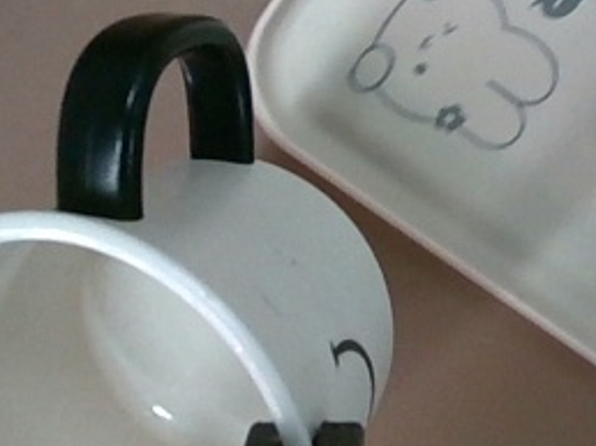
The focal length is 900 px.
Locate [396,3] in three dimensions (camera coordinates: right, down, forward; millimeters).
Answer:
(34, -77, 307)

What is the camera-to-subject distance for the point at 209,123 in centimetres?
18.4

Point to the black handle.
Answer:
(153,112)

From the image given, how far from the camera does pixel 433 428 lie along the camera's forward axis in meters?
0.360

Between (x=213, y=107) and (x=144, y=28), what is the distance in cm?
2.7

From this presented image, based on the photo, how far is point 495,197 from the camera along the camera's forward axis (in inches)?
12.75

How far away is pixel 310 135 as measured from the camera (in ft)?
1.074

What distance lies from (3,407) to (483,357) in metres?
0.198

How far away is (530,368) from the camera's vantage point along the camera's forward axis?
1.135 feet

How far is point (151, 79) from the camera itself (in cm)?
15.6

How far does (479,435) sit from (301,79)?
0.516 ft

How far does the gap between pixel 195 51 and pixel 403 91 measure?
0.156 meters

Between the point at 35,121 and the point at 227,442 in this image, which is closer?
the point at 227,442

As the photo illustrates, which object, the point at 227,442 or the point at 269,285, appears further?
the point at 227,442

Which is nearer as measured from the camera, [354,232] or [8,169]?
[354,232]

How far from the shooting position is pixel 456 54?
1.015 ft

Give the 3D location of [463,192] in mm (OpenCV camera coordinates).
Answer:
(61, -11, 325)

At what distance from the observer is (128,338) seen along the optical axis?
0.767 ft
